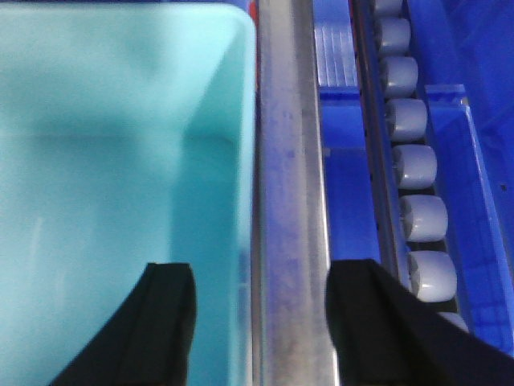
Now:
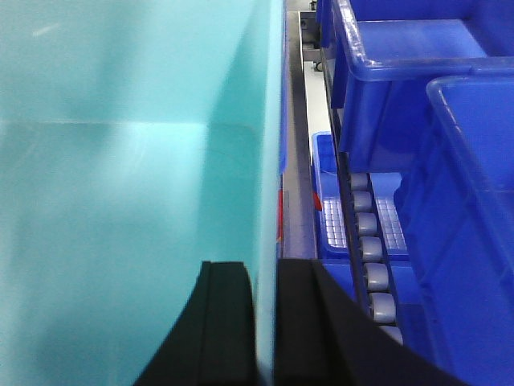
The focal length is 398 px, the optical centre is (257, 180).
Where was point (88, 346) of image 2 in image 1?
out of view
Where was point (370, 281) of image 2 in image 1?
[398, 128]
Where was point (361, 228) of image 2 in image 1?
[384, 44]
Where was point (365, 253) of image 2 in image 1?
[390, 84]
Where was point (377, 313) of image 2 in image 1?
[408, 176]
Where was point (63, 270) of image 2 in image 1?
out of view
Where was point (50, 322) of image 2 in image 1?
out of view
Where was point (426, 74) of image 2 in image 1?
out of view
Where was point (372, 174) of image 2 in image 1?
out of view
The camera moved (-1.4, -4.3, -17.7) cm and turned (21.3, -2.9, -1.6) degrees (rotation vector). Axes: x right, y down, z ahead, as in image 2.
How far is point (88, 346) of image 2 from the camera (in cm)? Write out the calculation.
In image 1: out of view, so can't triangulate
Depth ≈ 19.5 cm
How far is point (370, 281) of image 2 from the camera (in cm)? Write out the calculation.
In image 1: (398, 128)
Lens distortion: small
Without the rotation = (398, 128) rotated by (-21.3, 2.9, 1.6) degrees = (424, 283)
Parallax in x = 424 − 370 = 54 px
Pixels from centre = 424 − 257 = 167 px
Depth = (focal length × move right − pixels from centre × move ahead) ÷ parallax = (398 × (-1.4) − 167 × (-17.7)) ÷ 54 = (-557.2 − (-2955.9)) ÷ 54 = 2398.7 ÷ 54 = 44.4 cm
